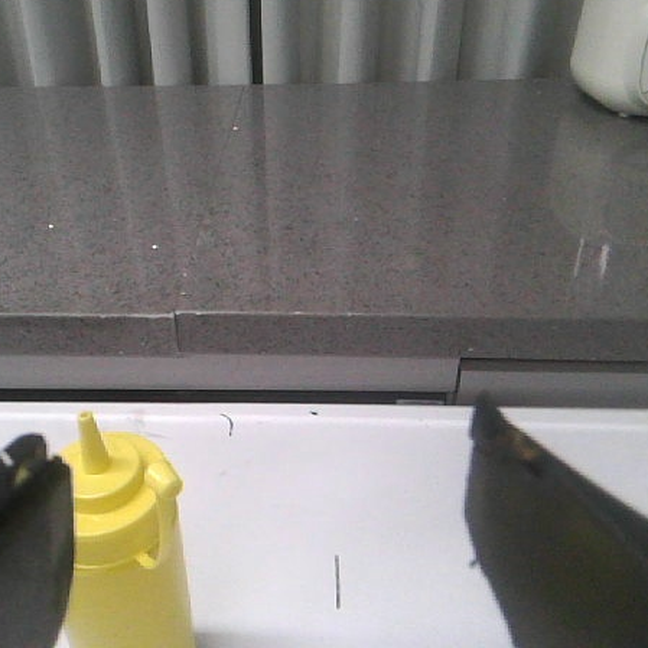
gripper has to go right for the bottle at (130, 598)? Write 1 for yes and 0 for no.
0
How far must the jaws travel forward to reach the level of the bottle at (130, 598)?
5.8 inches.
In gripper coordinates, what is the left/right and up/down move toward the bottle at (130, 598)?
Left by 2.2 inches / down by 6.6 inches.
